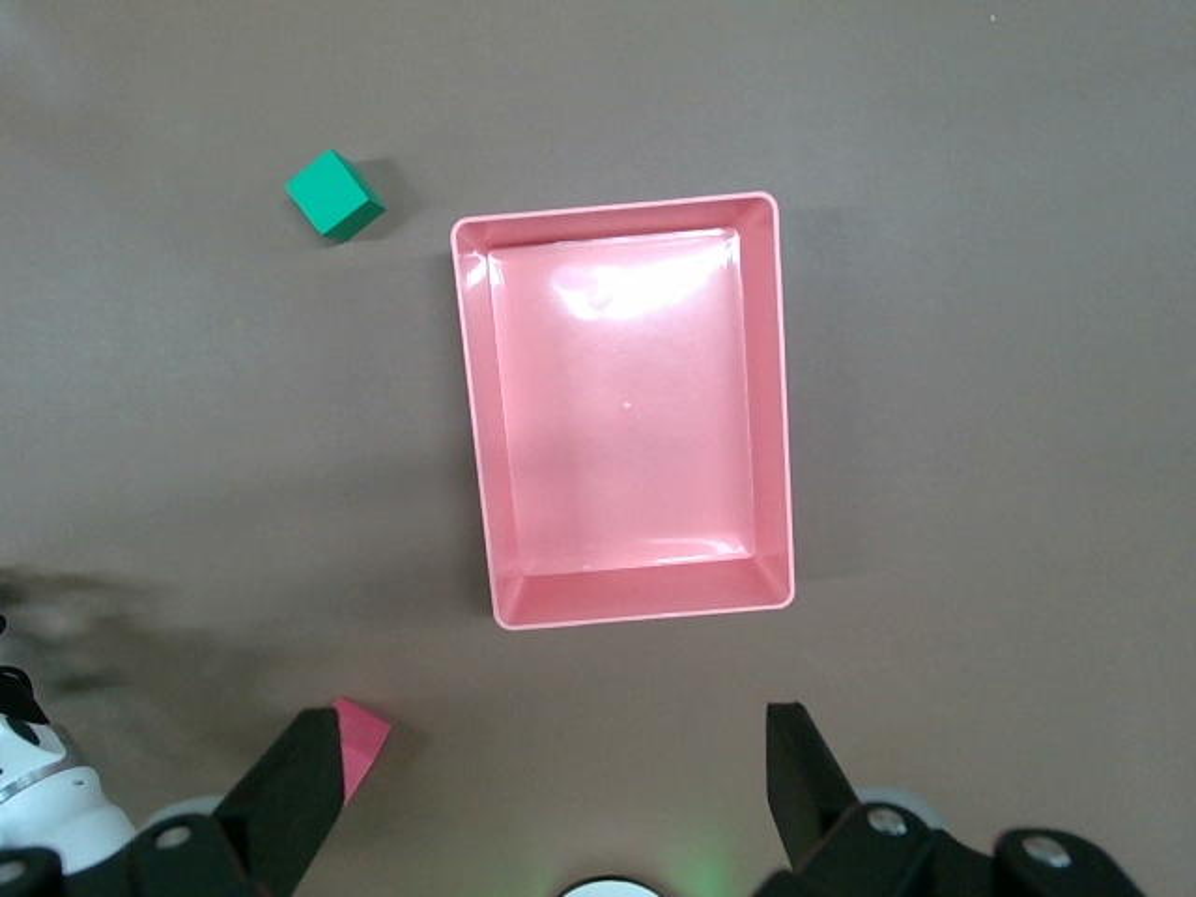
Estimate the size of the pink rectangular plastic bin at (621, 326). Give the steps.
Actual size: about 32.4 cm
Opposite edges: (613, 205), (649, 617)
Apparent size = sqrt((649 - 613)^2 + (617 - 205)^2) = 414 px
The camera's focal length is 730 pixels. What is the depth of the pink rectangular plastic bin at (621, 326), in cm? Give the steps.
Depth = focal length * actual size / apparent size = 730 * 32.4 / 414 = 57.1 cm
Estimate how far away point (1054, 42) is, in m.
0.592
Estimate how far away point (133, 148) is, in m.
0.613
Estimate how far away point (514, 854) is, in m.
0.726
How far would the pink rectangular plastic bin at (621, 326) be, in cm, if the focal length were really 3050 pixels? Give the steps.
Depth = focal length * actual size / apparent size = 3050 * 32.4 / 414 = 238.7 cm
